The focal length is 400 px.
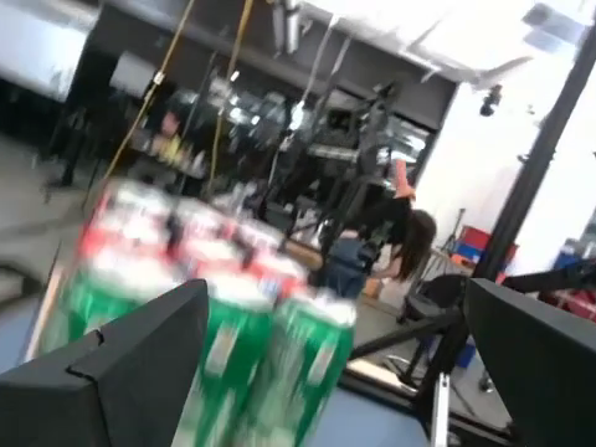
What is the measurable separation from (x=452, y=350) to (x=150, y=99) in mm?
3891

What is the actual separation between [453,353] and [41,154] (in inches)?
172.01

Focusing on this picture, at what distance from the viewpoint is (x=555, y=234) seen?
4.363 meters

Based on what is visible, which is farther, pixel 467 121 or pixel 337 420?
pixel 467 121

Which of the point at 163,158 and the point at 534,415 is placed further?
the point at 163,158

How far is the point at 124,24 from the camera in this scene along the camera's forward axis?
3858mm

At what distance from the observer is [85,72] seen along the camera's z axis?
3.887m

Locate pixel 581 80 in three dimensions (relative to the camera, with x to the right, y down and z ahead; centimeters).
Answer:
(46.9, -23.7, 65.6)

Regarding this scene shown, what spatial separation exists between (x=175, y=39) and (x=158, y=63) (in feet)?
0.954

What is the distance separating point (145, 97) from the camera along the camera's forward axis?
3.939 metres

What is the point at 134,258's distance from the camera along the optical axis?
0.816ft

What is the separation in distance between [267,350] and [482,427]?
30.95 inches

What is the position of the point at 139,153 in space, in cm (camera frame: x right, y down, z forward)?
(-157.1, -69.6, 399.8)

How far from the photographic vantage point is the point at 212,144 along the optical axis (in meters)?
4.026

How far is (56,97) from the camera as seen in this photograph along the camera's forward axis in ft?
12.792

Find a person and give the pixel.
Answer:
[404,242]

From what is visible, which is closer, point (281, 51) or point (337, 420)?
point (337, 420)

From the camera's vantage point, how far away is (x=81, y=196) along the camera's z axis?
403.1 cm
